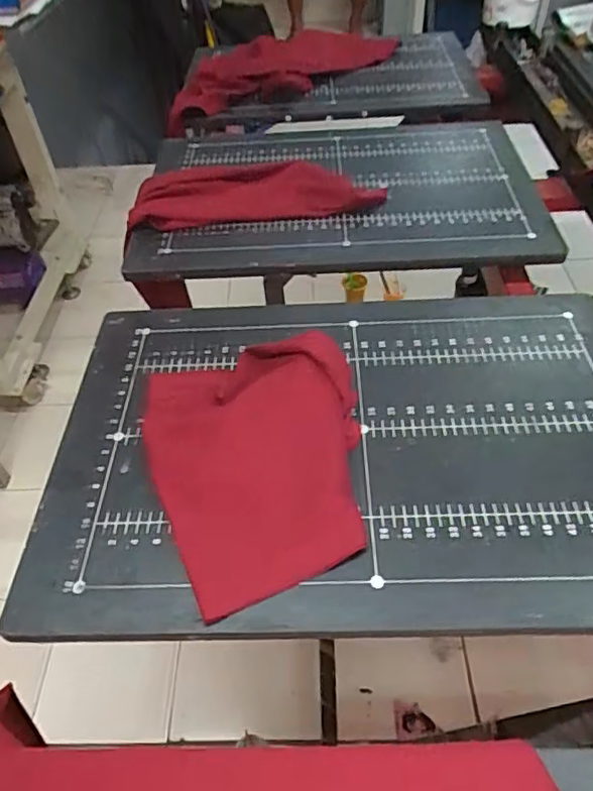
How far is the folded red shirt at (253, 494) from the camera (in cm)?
53.9
